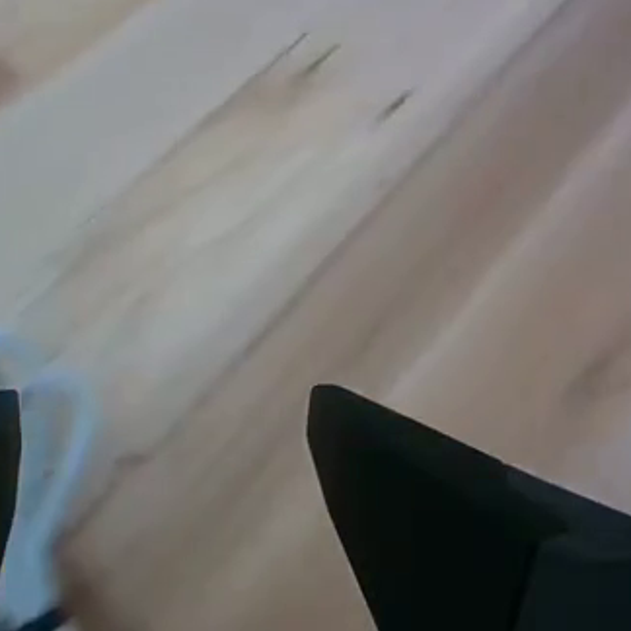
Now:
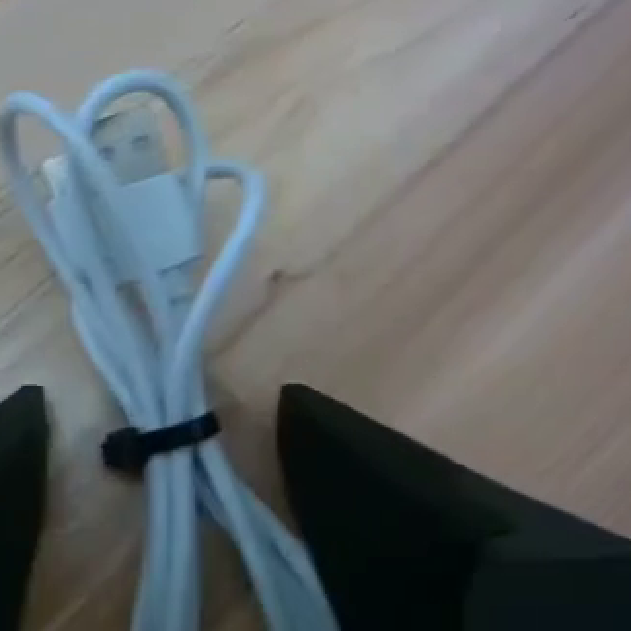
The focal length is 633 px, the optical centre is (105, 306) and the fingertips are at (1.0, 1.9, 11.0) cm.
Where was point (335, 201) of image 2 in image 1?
[171, 387]
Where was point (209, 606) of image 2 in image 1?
out of view
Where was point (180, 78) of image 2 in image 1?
[35, 280]
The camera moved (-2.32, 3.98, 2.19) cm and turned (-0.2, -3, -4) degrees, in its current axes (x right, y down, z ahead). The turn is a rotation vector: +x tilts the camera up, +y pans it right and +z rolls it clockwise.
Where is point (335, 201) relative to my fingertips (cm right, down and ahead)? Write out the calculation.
In image 1: (171, 387)
Lens distortion: small
Corrected for the turn = (171, 387) rotated by (0.2, 3, 4) degrees = (199, 391)
Disparity in y = 391 - 201 = 190 px
Pixels from centre = 391 - 306 = 85 px
Depth = (focal length * move down - pixels from centre * move ahead) / disparity = (633 * 3.98 - 85 * 2.19) / 190 = (2519.34 - 186.15) / 190 = 2333.19 / 190 = 12.3 cm
Right of the camera = (x - centre x) * depth / focal length = (335 - 105) * 12.3 / 633 = 4.5 cm
Down from the camera = (y - centre y) * depth / focal length = (201 - 306) * 12.3 / 633 = -2.0 cm
Offset = (right, down, depth) - fingertips = (4.5, -2.0, 12.3) - (1.0, 1.9, 11.0) = (3.5, -3.9, 1.3) cm
Between the fingers? no
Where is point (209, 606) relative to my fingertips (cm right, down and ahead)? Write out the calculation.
In image 1: out of view, so can't triangulate
Estimated depth: about 9.2 cm
Right of the camera = (x - centre x) * depth / focal length = (209 - 105) * 9.2 / 633 = 1.5 cm
Down from the camera = (y - centre y) * depth / focal length = (606 - 306) * 9.2 / 633 = 4.4 cm
Offset = (right, down, depth) - fingertips = (1.5, 4.4, 9.2) - (1.0, 1.9, 11.0) = (0.5, 2.5, -1.8) cm
Between the fingers? maybe
